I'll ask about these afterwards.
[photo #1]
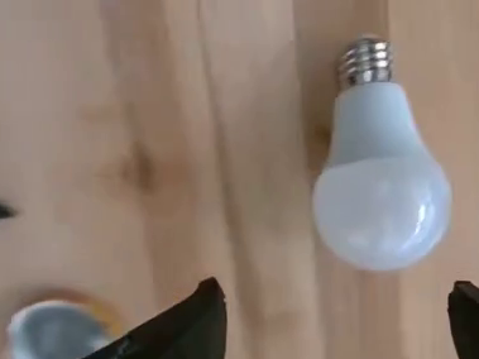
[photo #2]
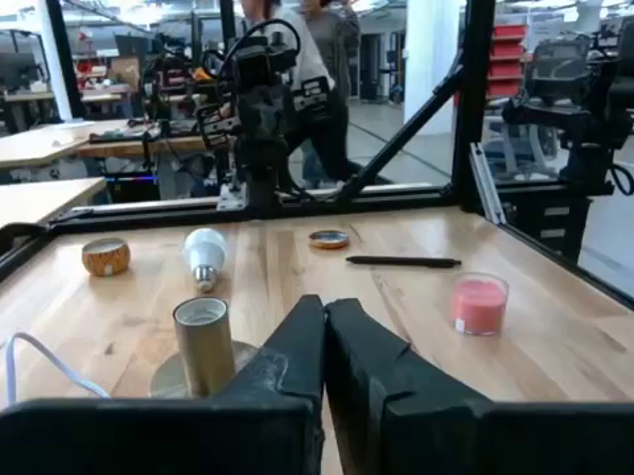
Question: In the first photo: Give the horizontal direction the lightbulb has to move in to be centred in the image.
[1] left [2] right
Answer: 1

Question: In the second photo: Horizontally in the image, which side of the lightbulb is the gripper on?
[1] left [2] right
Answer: 2

